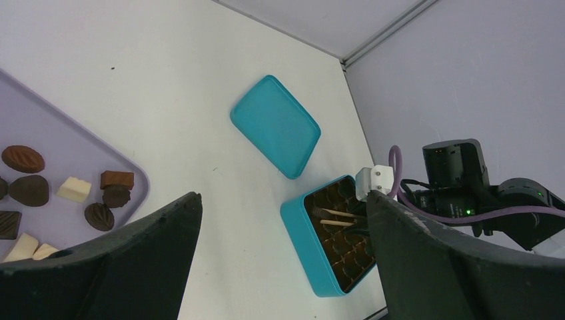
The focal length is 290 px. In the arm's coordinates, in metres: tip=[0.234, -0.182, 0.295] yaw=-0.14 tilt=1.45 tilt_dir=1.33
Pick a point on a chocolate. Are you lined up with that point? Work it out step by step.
Chocolate: at (28, 189)
Spot straight below the gripper: (130, 272)
Gap right in the image ~ -0.118 m
Gap up in the image ~ 0.062 m
Image right, in the arm's axes = (cos(yaw), sin(yaw)) = (cos(-0.14), sin(-0.14)) = (0.990, -0.140)
Image up, in the arm's axes = (-sin(yaw), cos(yaw)) = (0.140, 0.990)
Move = gap right * image right + gap up * image up = -0.118 * (0.990, -0.140) + 0.062 * (0.140, 0.990) = (-0.108, 0.078) m
New position = tip + move = (0.234, -0.182) + (-0.108, 0.078) = (0.126, -0.104) m
Length of the move = sqrt((-0.108)**2 + 0.078**2) = 0.133 m
Lined up (within 0.02 m)? 0.133 >= 0.02, so no
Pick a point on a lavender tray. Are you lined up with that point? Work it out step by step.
Lavender tray: at (36, 127)
Spot straight below the gripper: (130, 272)
Gap right in the image ~ -0.138 m
Gap up in the image ~ 0.142 m
Image right, in the arm's axes = (cos(yaw), sin(yaw)) = (cos(-0.14), sin(-0.14)) = (0.990, -0.140)
Image up, in the arm's axes = (-sin(yaw), cos(yaw)) = (0.140, 0.990)
Move = gap right * image right + gap up * image up = -0.138 * (0.990, -0.140) + 0.142 * (0.140, 0.990) = (-0.117, 0.160) m
New position = tip + move = (0.234, -0.182) + (-0.117, 0.160) = (0.117, -0.022) m
Length of the move = sqrt((-0.117)**2 + 0.160**2) = 0.198 m
Lined up (within 0.02 m)? 0.198 >= 0.02, so no
